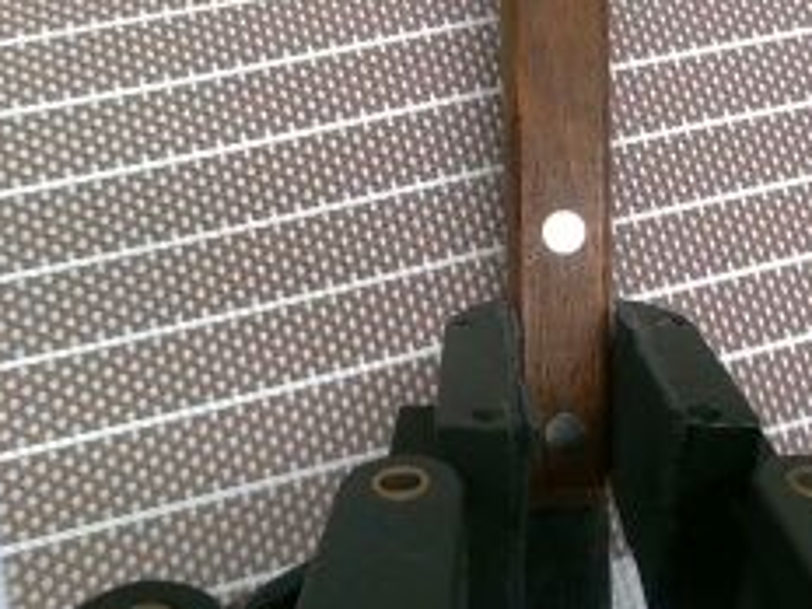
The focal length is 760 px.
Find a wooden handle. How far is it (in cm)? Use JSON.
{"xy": [565, 197], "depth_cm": 9.6}
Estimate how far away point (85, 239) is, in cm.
11.4
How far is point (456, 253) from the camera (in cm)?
11.9
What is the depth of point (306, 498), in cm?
11.0
